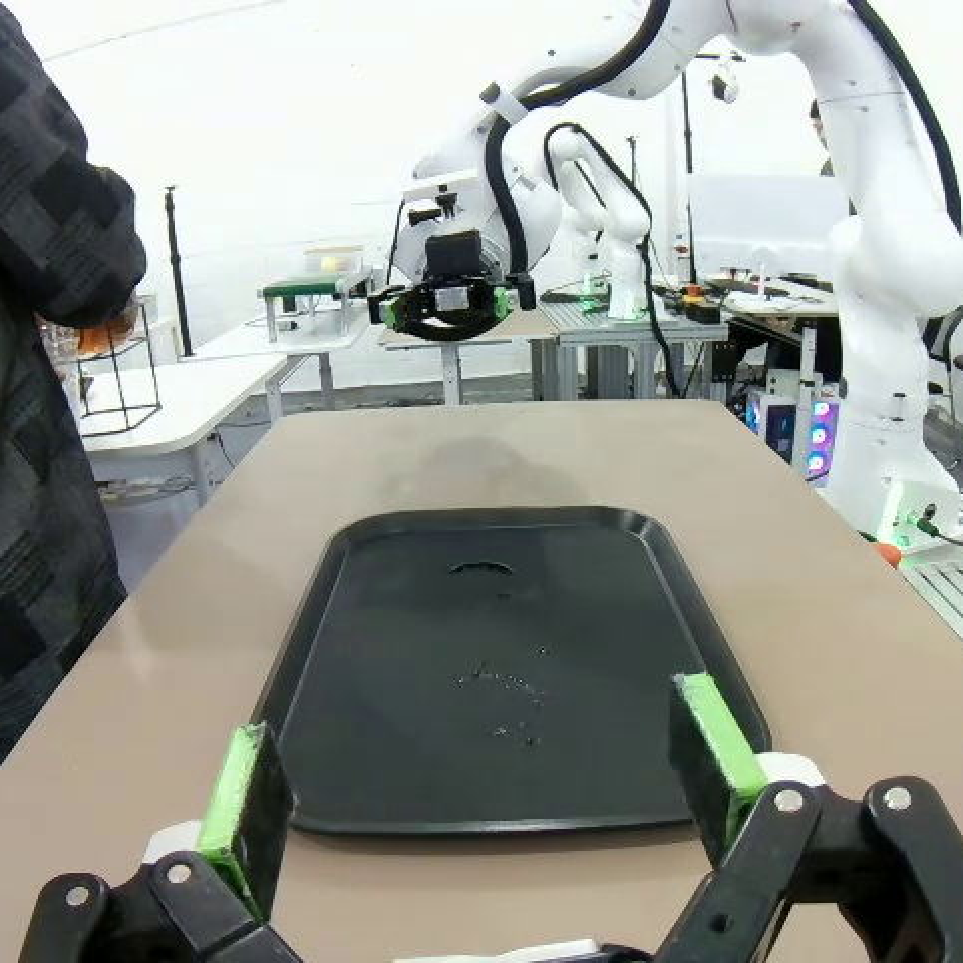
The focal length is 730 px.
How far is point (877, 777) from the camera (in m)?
0.30
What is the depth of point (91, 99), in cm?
311.4
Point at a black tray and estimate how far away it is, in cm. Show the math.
Position in the image: (480, 661)
Edge pixels: (272, 679), (735, 662)
Span in the image = √((735 − 272)² + (679 − 662)²) = 463 px
Actual span ≈ 26.6 cm
Depth = focal length × actual span / span in the image = 730 × 26.6 / 463 = 41.9 cm
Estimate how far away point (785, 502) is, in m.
0.61
